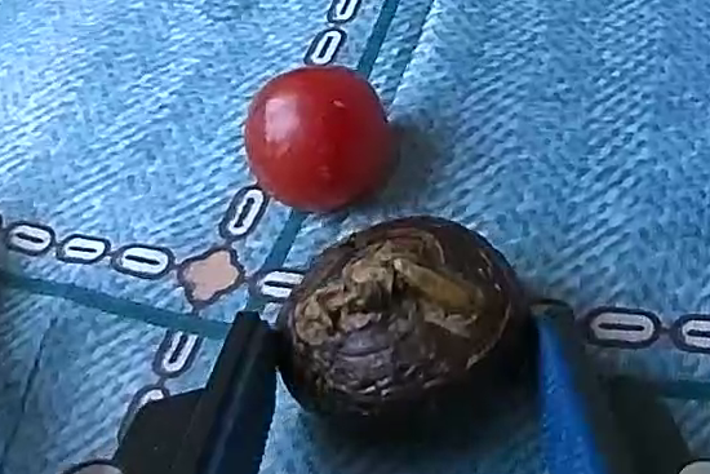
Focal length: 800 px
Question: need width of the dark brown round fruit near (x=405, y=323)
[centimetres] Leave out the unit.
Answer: 3.7

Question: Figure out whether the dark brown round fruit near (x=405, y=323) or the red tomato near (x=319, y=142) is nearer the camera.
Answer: dark brown round fruit

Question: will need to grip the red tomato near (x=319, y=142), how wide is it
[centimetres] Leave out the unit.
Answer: 2.8

